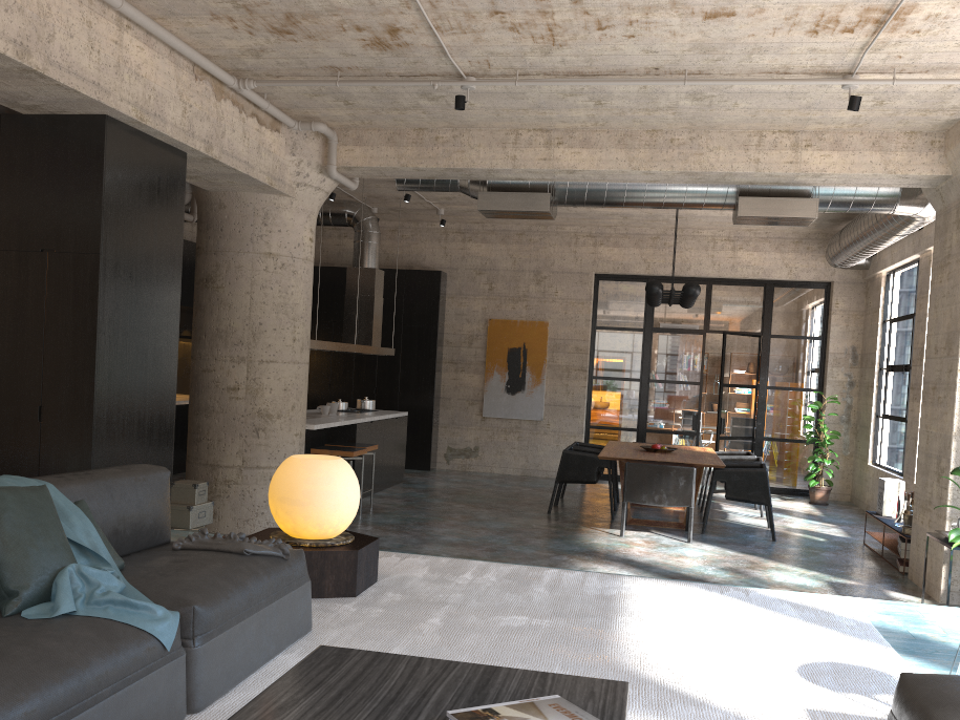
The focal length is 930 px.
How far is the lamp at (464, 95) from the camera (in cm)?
660.5
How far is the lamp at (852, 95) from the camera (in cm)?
609.0
